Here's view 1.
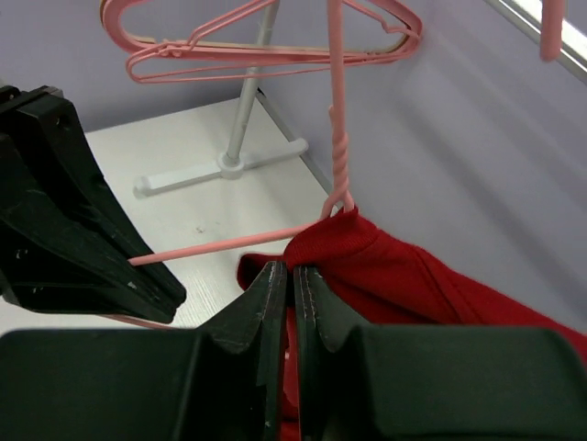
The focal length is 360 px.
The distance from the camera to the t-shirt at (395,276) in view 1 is 0.167 m.
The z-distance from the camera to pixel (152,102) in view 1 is 0.774 m.
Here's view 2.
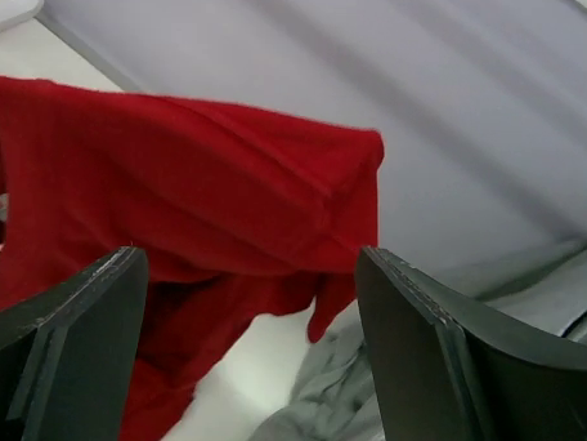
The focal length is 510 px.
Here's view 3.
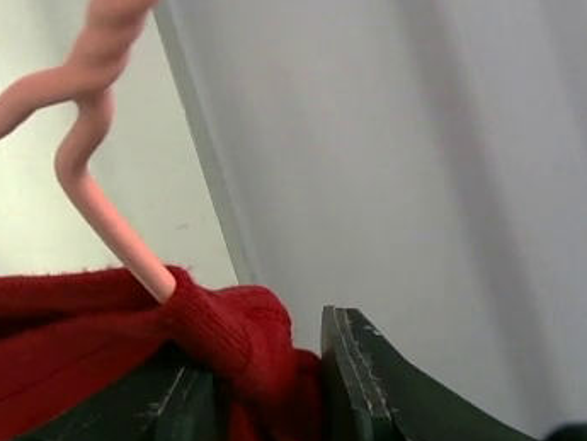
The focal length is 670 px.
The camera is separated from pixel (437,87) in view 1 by 0.538 m.
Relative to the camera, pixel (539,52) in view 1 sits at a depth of 0.422 m.
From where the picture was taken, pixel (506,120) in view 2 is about 0.542 m away.
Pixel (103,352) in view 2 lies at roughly 0.107 m from the camera.
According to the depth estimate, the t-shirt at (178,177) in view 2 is 0.220 m from the camera.
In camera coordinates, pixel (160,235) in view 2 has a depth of 0.248 m.
